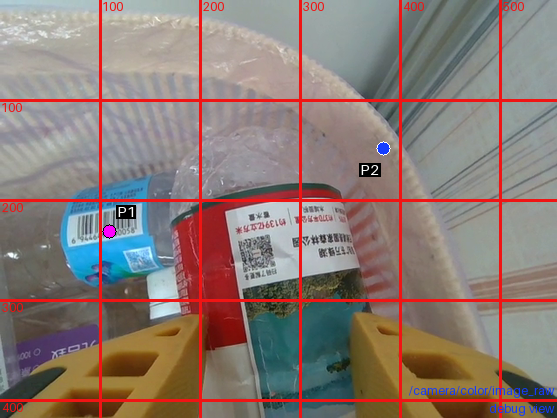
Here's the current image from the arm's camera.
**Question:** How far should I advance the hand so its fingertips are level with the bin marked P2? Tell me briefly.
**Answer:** 29 millimeters more.

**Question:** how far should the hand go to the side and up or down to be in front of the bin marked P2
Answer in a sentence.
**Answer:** Slide 30 millimeters right and 43 millimeters up.

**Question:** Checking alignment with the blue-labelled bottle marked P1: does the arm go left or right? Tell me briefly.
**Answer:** Should be left.

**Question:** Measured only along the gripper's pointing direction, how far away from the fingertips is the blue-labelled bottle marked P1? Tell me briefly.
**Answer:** Close to 50 millimeters.

